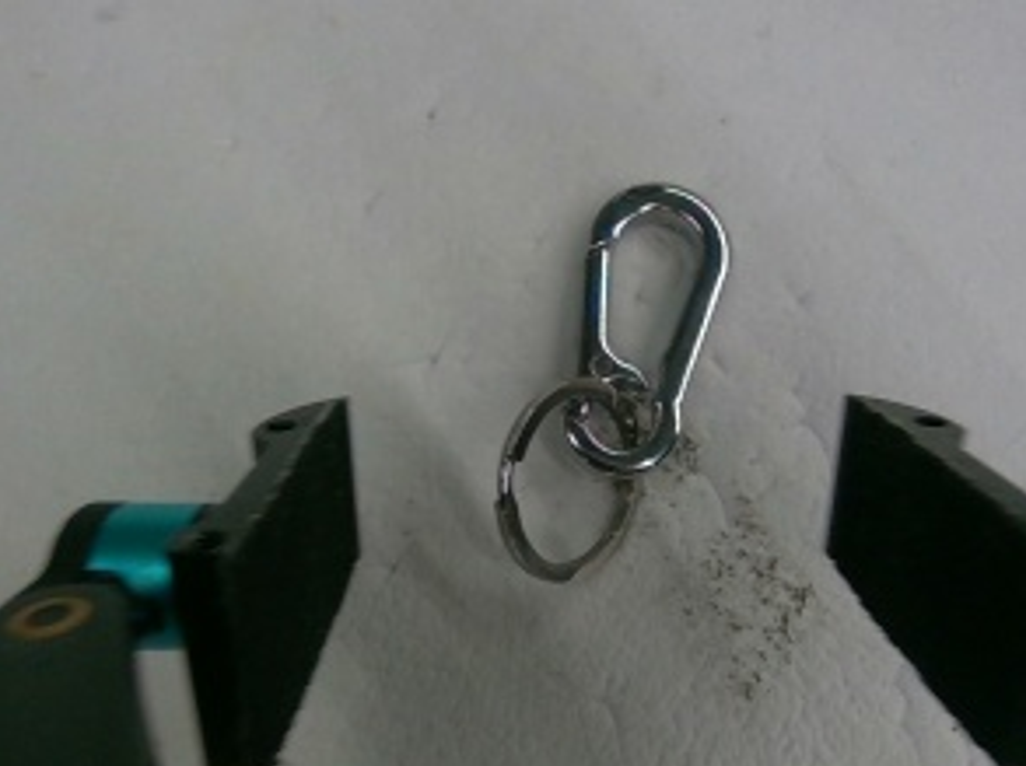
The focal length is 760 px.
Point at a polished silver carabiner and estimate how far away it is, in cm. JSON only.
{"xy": [656, 201], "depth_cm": 12.3}
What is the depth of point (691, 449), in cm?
12.0
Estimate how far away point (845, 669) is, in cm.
11.7
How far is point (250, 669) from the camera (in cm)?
6.6
